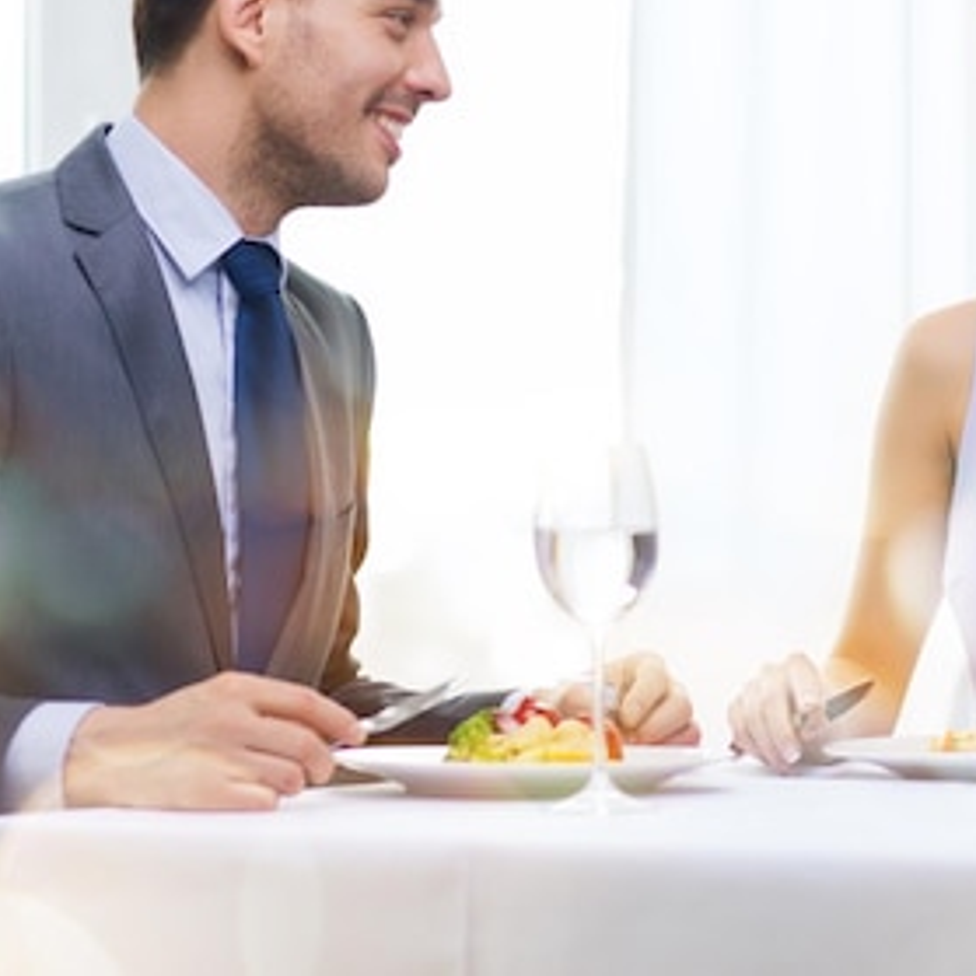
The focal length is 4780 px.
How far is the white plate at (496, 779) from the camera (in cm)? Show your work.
Opposite edges: (338, 766), (698, 768)
Actual size ≈ 22.3 cm
Apparent size = √((698 - 338)² + (768 - 766)²) = 360 px
Depth = focal length · actual size / apparent size = 4780 · 22.3 / 360 = 296.1 cm
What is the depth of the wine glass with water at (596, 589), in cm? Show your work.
Opposite edges: (596, 447), (596, 808)
Actual size ≈ 21.6 cm
Apparent size = 808 - 447 = 361 px
Depth = focal length · actual size / apparent size = 4780 · 21.6 / 361 = 286.0 cm
